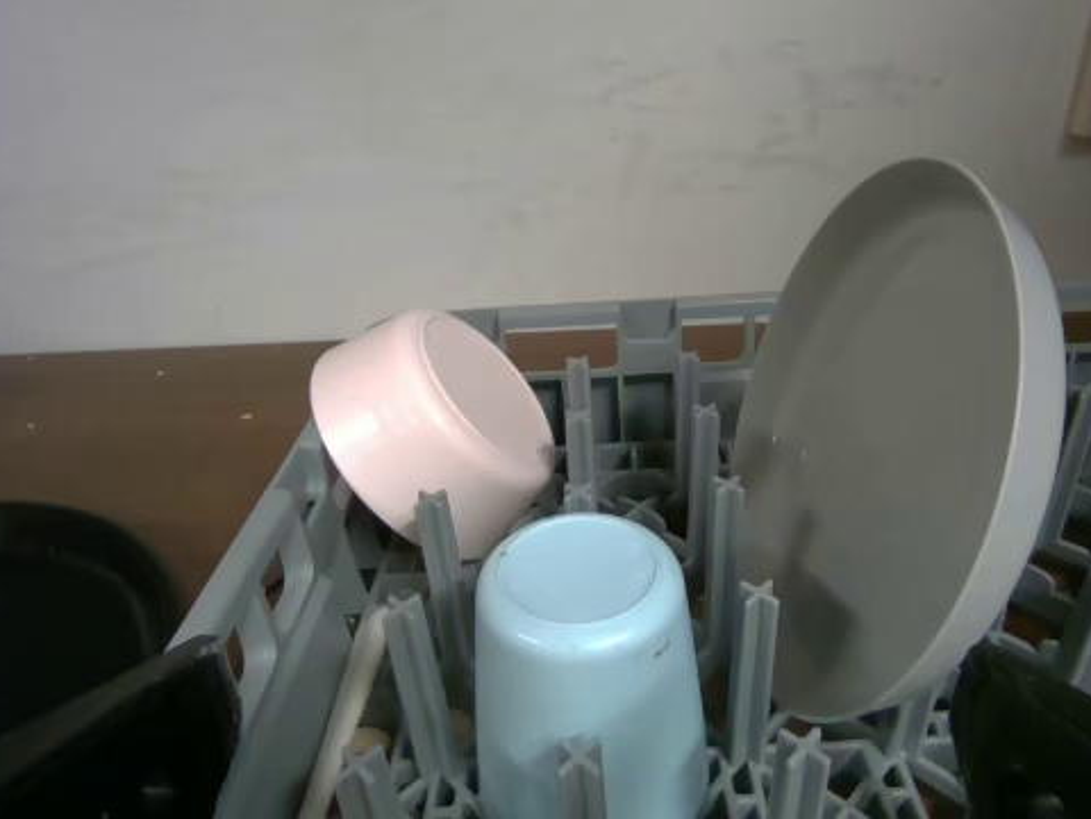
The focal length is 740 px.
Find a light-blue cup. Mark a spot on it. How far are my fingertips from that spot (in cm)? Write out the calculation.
Where the fingertips would meet: at (583, 680), depth ≈ 9.5 cm
Light-blue cup: at (583, 624), depth ≈ 18.9 cm
Forward = object depth − fingertip depth = 18.9 − 9.5 = 9.4 cm
Right of the fingertips ≈ 0.0 cm
Down from the fingertips ≈ 2.0 cm
Distance = √(forward² + right² + down²) = √(9.4² + 0.0² + 2.0²) = 9.6 cm
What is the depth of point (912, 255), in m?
0.250
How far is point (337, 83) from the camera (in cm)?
54.7
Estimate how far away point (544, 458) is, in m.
0.334
